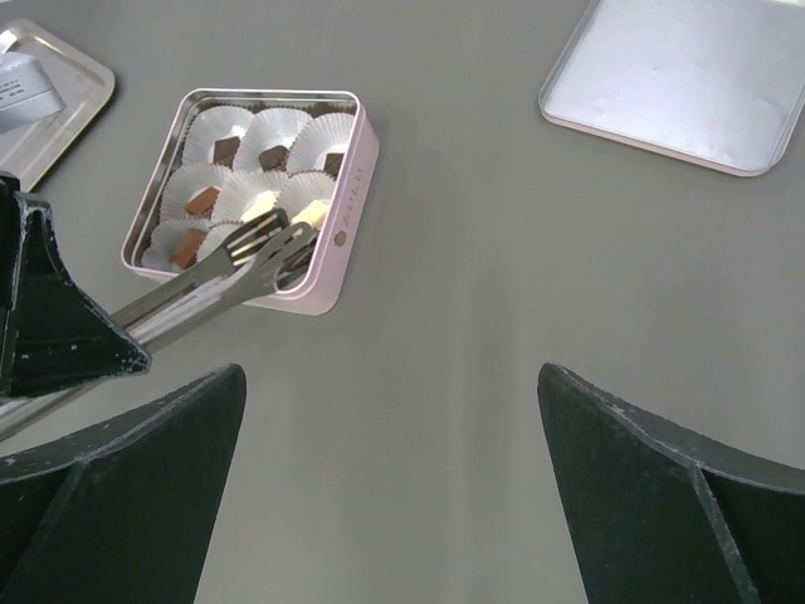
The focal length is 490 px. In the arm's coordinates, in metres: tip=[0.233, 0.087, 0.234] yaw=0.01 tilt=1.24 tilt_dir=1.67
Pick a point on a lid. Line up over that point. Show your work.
Lid: at (692, 81)
Where the gripper would land: (471, 440)
Error right in the image ≈ 0.192 m
Error up in the image ≈ 0.270 m
Image right, in the arm's axes = (cos(yaw), sin(yaw)) = (cos(0.01), sin(0.01)) = (1.000, 0.010)
Image up, in the arm's axes = (-sin(yaw), cos(yaw)) = (-0.010, 1.000)
Move = error right · image right + error up · image up = 0.192 · (1.000, 0.010) + 0.270 · (-0.010, 1.000) = (0.189, 0.272) m
Goal = tip + move = (0.233, 0.087) + (0.189, 0.272) = (0.422, 0.359) m
Distance to move = √(0.189² + 0.272²) = 0.331 m
Lined up before moving (within 0.02 m)? 0.331 ≥ 0.02, so no
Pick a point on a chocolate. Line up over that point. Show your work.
Chocolate: at (183, 251)
Where the gripper would land: (471, 440)
Error right in the image ≈ -0.245 m
Error up in the image ≈ 0.166 m
Image right, in the arm's axes = (cos(yaw), sin(yaw)) = (cos(0.01), sin(0.01)) = (1.000, 0.010)
Image up, in the arm's axes = (-sin(yaw), cos(yaw)) = (-0.010, 1.000)
Move = error right · image right + error up · image up = -0.245 · (1.000, 0.010) + 0.166 · (-0.010, 1.000) = (-0.247, 0.164) m
Goal = tip + move = (0.233, 0.087) + (-0.247, 0.164) = (-0.014, 0.251) m
Distance to move = √((-0.247)² + 0.164²) = 0.296 m
Lined up before moving (within 0.02 m)? 0.296 ≥ 0.02, so no
